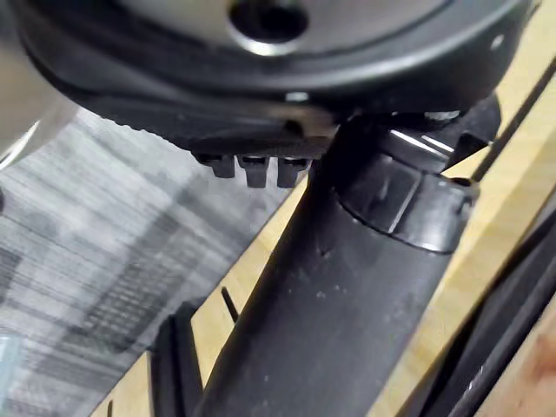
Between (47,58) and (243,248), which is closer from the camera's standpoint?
(47,58)

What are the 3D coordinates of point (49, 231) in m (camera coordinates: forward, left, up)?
(0.646, 0.602, -0.024)

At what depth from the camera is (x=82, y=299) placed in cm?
71.6

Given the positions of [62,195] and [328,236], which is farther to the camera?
[62,195]

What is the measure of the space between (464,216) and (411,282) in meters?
0.018

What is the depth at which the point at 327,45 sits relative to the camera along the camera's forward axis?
1.55 inches

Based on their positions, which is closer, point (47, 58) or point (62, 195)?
point (47, 58)

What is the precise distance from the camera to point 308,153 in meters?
0.079

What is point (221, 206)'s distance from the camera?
76.5 cm

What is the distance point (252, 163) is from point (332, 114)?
0.078m

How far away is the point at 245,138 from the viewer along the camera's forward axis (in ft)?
0.208

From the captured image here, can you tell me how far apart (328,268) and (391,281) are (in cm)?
1.3

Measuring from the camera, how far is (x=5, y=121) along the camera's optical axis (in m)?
0.133

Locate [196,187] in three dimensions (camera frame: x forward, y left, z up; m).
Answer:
(0.728, 0.262, 0.098)

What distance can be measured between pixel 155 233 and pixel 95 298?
0.250 metres

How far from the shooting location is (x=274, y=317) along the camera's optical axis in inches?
2.32

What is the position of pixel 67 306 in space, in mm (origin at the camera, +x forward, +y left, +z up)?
(709, 613, -232)

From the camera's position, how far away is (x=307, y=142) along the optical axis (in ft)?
0.220

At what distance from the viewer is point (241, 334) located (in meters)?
0.065

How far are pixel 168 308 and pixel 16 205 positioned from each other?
45.8 centimetres

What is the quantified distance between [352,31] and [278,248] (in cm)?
4.7
